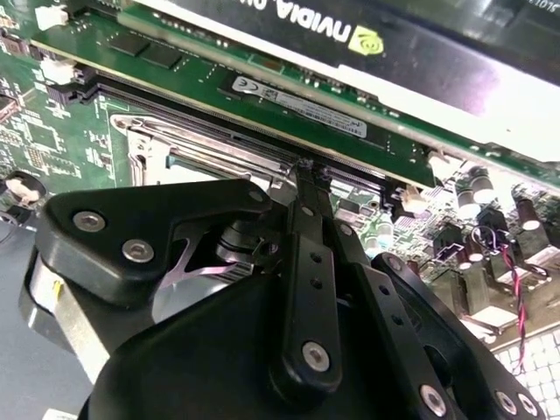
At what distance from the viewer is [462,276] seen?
188 mm

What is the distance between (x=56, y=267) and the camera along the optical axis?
69mm

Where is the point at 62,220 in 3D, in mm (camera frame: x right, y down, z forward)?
(-43, 3, 68)

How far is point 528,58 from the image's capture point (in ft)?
0.158

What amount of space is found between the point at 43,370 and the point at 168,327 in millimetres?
189

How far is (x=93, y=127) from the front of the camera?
0.168 metres

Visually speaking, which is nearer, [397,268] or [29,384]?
[397,268]

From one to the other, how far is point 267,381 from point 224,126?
109 millimetres

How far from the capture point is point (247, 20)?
50 mm

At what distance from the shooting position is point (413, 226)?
172mm

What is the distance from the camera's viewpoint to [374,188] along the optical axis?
15.2cm

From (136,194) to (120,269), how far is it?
0.025 m

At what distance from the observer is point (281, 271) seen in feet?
0.290

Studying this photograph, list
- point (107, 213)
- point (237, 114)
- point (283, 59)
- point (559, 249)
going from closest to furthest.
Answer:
point (283, 59) → point (107, 213) → point (237, 114) → point (559, 249)

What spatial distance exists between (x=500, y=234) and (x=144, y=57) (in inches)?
6.04

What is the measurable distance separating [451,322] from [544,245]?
7.9 cm

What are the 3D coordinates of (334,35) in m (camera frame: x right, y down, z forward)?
(0.008, -0.025, 0.049)

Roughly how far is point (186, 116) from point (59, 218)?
8.7 centimetres

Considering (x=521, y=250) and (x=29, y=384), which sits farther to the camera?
(x=29, y=384)

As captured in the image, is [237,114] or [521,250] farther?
[521,250]

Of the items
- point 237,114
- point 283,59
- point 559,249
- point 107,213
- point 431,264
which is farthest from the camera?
point 431,264

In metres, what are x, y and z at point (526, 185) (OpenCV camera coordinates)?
(0.102, -0.009, 0.141)

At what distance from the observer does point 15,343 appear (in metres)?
0.199
